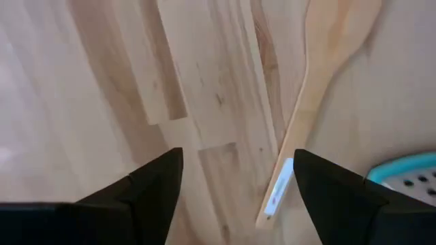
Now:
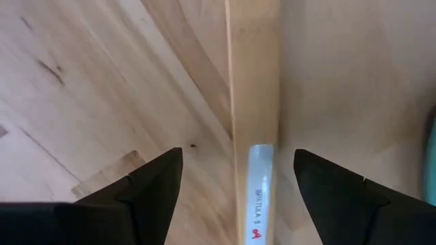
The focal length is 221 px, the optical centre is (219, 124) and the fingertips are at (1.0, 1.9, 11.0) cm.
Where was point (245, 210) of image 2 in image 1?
[272, 187]
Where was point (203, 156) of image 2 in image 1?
[263, 155]
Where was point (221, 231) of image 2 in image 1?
[255, 195]
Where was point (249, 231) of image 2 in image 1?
[271, 198]
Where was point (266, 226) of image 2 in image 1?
[279, 199]
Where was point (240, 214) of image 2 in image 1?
[269, 189]
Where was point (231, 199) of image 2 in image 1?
[267, 181]
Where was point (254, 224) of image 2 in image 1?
[275, 196]
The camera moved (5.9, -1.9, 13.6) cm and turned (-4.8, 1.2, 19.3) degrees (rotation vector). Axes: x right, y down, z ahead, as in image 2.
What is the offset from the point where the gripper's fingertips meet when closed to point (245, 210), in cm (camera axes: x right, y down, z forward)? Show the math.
Same point in image 1: (272, 187)
Lens distortion: small
With the camera's turn undone = (272, 187) rotated by (4.8, -1.2, -19.3) degrees = (281, 148)
Parallax in y = 148 − 210 = -62 px
Pixels from centre = 148 − 124 = 24 px
Depth = (focal length × move down − pixels from centre × move ahead) / parallax = (221 × (-1.9) − 24 × 13.6) / (-62) = (-419.9 − 326.4) / (-62) = -746.3 / (-62) = 12.0 cm
Right of the camera = (x − centre x) × depth / focal length = (245 − 219) × 12.0 / 221 = 1.4 cm
Down from the camera = (y − centre y) × depth / focal length = (210 − 124) × 12.0 / 221 = 4.7 cm
From the fingertips = (right, down, depth) − fingertips = (1.4, 4.7, 12.0) − (1.0, 1.9, 11.0) = (0.4, 2.8, 1.0) cm
Between the fingers? no
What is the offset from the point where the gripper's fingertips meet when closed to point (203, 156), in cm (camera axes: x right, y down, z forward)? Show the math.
Same point in image 1: (263, 155)
Lens distortion: small
With the camera's turn undone = (263, 155) rotated by (4.8, -1.2, -19.3) degrees = (263, 121)
Parallax in x = 263 − 203 = 60 px
Pixels from centre = 263 − 219 = 44 px
Depth = (focal length × move right − pixels from centre × move ahead) / parallax = (221 × 5.9 − 44 × 13.6) / 60 = (1303.9 − 598.4) / 60 = 705.5 / 60 = 11.8 cm
Right of the camera = (x − centre x) × depth / focal length = (203 − 219) × 11.8 / 221 = -0.9 cm
Down from the camera = (y − centre y) × depth / focal length = (156 − 124) × 11.8 / 221 = 1.7 cm
From the fingertips = (right, down, depth) − fingertips = (-0.9, 1.7, 11.8) − (1.0, 1.9, 11.0) = (-1.9, -0.2, 0.8) cm
Between the fingers? maybe
